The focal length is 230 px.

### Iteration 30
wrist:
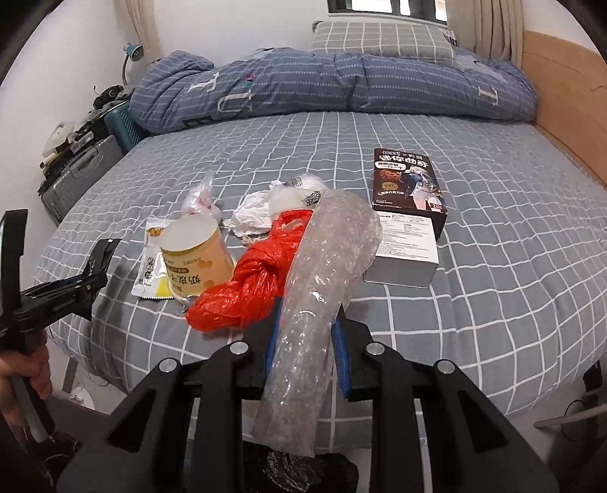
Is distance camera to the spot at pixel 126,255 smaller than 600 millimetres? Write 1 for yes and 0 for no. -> 1
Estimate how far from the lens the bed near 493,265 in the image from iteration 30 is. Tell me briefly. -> Close to 222 millimetres.
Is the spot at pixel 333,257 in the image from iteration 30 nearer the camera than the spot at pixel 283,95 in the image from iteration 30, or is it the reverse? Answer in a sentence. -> The spot at pixel 333,257 in the image from iteration 30 is closest.

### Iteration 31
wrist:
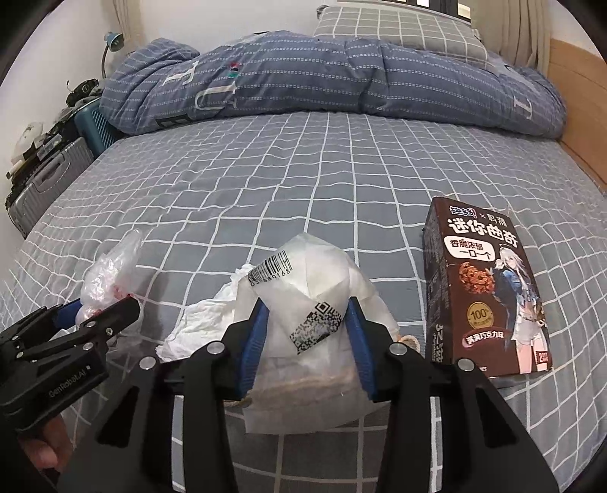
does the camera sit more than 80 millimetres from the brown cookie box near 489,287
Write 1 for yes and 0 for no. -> 1
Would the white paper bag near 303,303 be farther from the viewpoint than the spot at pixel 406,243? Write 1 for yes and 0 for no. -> 0
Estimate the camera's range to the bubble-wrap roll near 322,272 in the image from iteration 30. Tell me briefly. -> Depth: 108 millimetres.
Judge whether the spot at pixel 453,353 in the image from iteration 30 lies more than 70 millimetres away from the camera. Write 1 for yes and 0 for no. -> 1
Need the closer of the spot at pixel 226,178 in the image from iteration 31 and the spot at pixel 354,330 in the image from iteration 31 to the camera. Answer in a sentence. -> The spot at pixel 354,330 in the image from iteration 31 is closer.
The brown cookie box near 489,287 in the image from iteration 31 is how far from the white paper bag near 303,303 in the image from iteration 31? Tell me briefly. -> Roughly 119 millimetres.
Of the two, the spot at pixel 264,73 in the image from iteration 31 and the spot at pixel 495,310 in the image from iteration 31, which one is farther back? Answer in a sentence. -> That would be the spot at pixel 264,73 in the image from iteration 31.
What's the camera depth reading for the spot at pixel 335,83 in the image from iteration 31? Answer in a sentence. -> It's 469 millimetres away.
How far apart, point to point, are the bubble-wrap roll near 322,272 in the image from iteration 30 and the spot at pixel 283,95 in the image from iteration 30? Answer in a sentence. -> The distance is about 766 millimetres.
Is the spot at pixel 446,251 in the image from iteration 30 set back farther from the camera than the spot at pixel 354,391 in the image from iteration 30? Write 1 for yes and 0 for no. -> 1
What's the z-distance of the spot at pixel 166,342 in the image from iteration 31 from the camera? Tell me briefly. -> Roughly 126 millimetres from the viewpoint.
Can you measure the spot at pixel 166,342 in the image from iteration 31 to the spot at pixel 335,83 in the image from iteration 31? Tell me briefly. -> Roughly 599 millimetres in a straight line.
